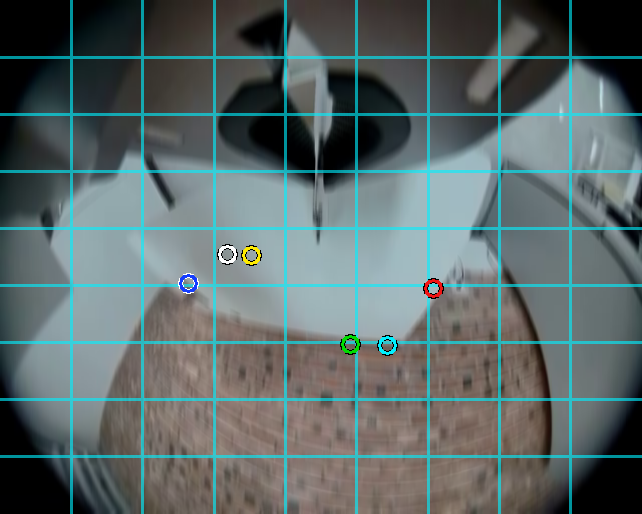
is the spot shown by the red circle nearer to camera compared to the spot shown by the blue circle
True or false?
True
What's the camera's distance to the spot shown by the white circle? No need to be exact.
Roughly 31 cm.
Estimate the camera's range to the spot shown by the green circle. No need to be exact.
Approximately 56 cm.
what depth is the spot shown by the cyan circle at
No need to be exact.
It's about 53 cm away.
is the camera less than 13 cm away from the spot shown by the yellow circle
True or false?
False
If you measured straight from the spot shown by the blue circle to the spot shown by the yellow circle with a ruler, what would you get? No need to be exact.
Around 51 cm.
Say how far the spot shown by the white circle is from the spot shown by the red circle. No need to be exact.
It's about 44 cm.
